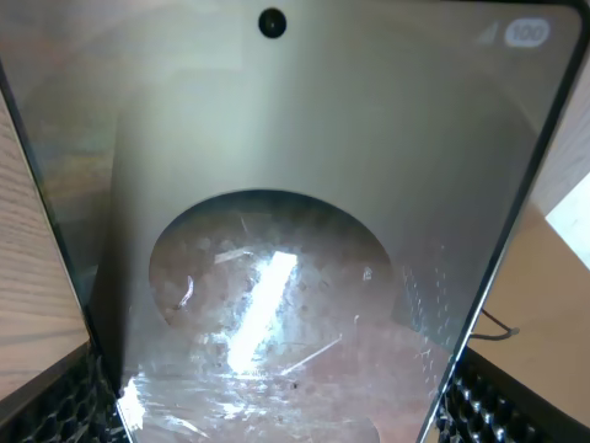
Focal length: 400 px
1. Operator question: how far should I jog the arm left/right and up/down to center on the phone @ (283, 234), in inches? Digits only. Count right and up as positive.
[0.0, 1.4]
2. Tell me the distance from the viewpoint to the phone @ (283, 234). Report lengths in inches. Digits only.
3.1
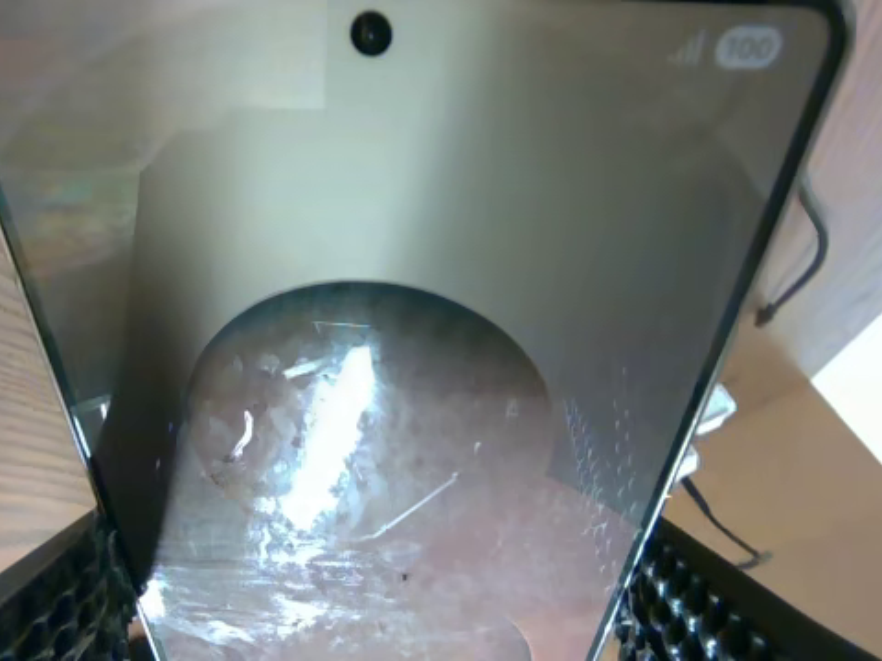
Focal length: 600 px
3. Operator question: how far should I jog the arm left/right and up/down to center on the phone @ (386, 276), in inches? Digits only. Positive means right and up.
[0.0, 1.8]
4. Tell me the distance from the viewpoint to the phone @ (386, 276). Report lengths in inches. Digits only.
2.9
